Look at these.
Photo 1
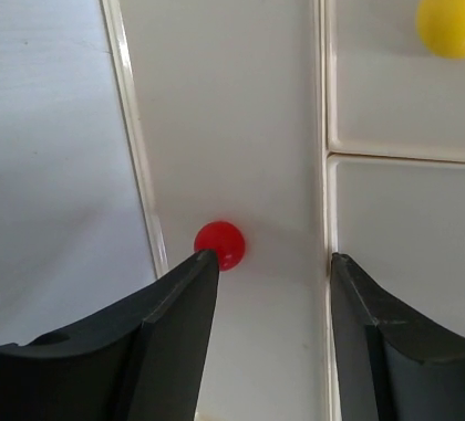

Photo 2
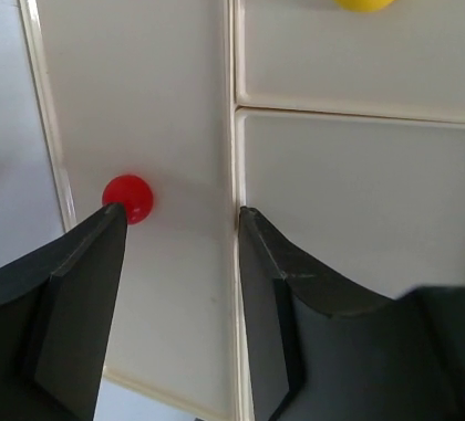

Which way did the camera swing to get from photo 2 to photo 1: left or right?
left
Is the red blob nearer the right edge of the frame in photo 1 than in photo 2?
yes
